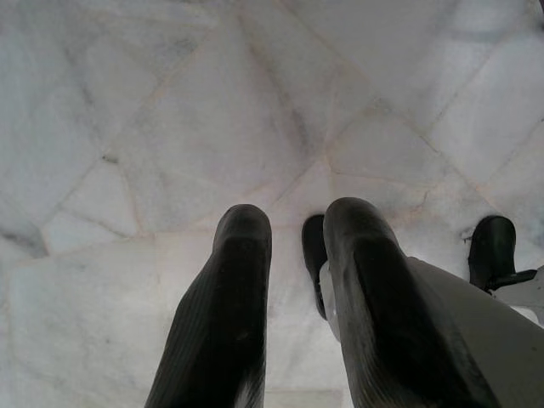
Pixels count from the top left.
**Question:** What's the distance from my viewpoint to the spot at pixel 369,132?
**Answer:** roughly 64.5 centimetres

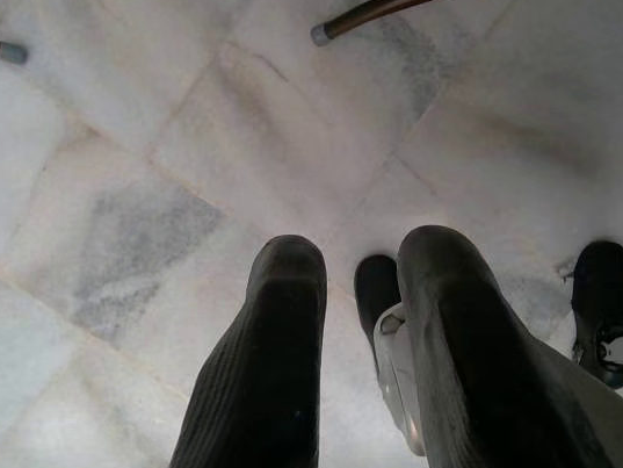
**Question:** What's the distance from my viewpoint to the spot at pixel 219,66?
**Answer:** roughly 67.2 centimetres

